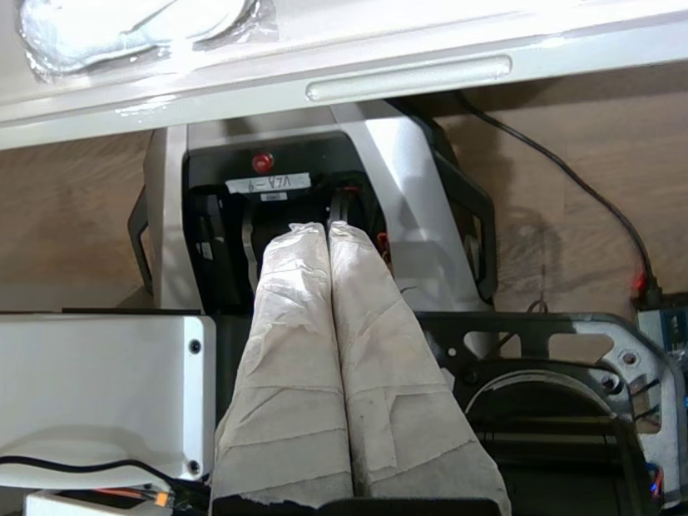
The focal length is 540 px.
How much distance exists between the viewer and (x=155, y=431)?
1.198 ft

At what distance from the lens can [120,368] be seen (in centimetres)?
33.9

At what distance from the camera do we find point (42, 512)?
15.73 inches

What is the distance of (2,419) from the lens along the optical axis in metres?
0.262

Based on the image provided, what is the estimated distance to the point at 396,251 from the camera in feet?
2.465

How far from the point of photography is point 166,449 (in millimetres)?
376

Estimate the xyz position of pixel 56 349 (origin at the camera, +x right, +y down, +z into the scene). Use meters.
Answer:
(-0.168, 0.054, 0.295)

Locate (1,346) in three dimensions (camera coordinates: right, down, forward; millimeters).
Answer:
(-182, 47, 264)

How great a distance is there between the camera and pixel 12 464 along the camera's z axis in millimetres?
265

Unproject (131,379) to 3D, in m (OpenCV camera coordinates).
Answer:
(-0.144, 0.082, 0.347)

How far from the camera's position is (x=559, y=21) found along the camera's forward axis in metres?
0.324

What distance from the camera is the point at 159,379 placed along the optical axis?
1.218ft
